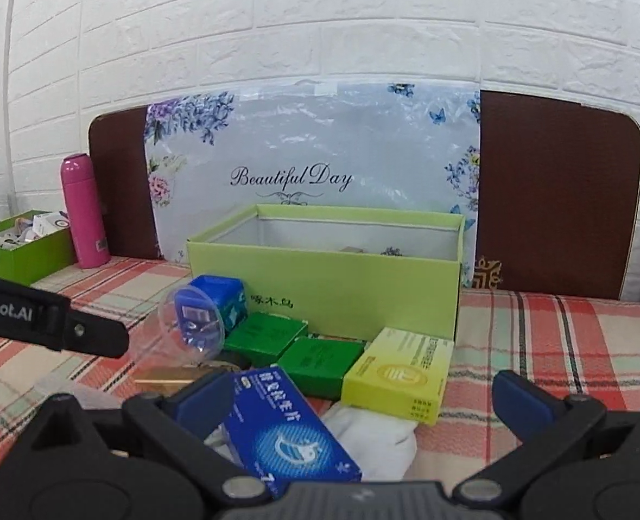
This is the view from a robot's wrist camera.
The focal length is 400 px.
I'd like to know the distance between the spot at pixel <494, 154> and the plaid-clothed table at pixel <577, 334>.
about 227 millimetres
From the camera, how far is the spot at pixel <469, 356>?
about 347 millimetres
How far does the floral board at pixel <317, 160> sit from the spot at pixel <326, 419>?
about 337 millimetres
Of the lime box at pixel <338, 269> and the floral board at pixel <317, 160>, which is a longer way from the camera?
the floral board
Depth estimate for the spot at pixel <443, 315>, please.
about 343 millimetres
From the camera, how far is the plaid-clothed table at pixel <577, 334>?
about 351 millimetres
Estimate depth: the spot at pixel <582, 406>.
about 74 millimetres
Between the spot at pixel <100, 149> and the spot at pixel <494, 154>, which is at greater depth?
the spot at pixel <100, 149>
